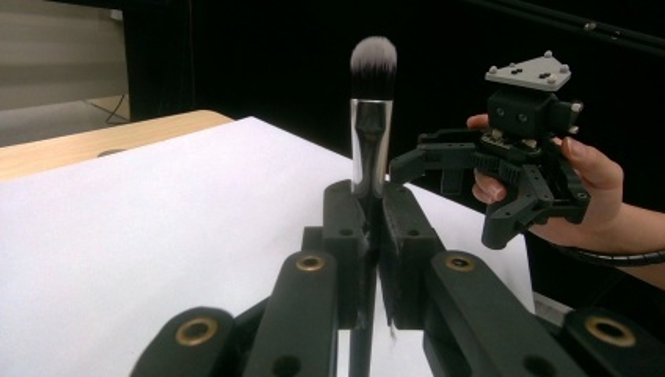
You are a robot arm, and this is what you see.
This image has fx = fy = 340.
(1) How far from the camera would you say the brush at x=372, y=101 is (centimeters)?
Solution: From the lens, the brush at x=372, y=101 is about 8.3 centimeters away.
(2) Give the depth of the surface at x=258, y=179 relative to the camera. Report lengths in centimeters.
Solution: The surface at x=258, y=179 appears at a camera distance of 44.5 centimeters.
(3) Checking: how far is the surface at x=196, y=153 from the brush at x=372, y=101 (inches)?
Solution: The 3D distance between the surface at x=196, y=153 and the brush at x=372, y=101 comes to 16.8 inches.
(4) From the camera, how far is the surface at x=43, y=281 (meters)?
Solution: The range from the camera to the surface at x=43, y=281 is 0.238 meters.
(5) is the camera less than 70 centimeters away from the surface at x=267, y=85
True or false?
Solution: False
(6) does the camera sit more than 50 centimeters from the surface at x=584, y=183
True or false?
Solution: False
